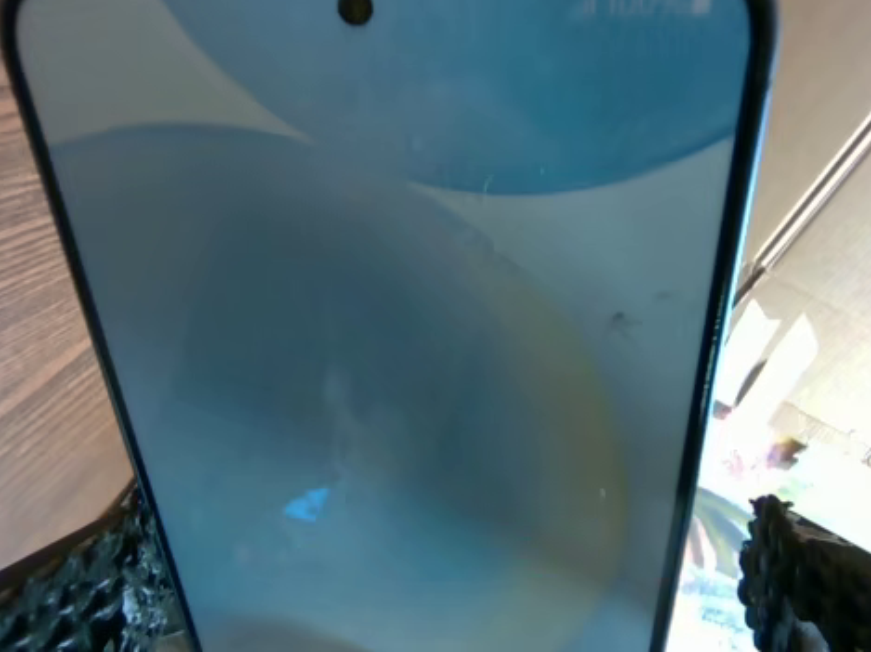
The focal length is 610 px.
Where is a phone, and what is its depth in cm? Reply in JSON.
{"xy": [400, 181], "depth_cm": 6.2}
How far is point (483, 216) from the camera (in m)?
0.06
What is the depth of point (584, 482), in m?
0.08
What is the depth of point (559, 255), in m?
0.06
